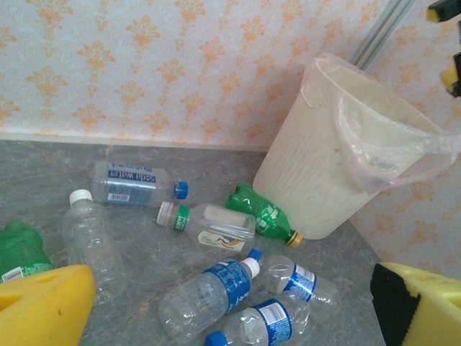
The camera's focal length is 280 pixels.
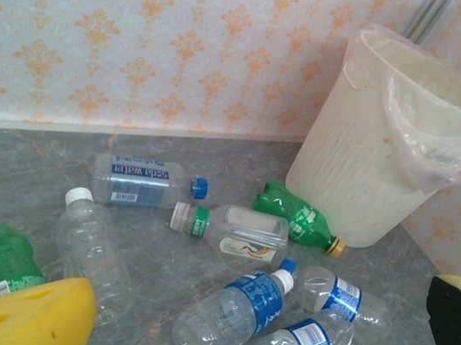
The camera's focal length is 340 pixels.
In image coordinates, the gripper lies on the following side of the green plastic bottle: right.
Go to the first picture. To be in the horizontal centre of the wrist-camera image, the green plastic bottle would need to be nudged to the right.
